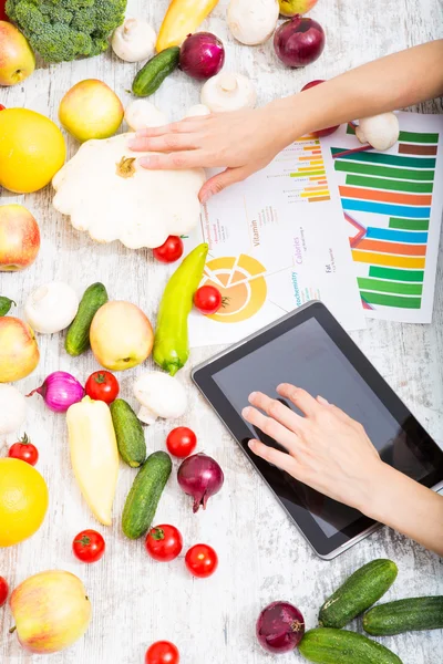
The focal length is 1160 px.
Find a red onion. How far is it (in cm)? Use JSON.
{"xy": [201, 478], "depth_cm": 125.8}
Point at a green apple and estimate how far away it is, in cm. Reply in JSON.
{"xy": [91, 111], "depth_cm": 140.7}
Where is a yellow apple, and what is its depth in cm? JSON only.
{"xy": [50, 611], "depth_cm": 118.9}
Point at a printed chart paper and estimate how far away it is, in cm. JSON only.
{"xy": [276, 248], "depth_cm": 141.8}
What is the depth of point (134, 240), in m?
1.372
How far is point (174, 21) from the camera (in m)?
1.486
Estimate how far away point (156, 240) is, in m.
1.375
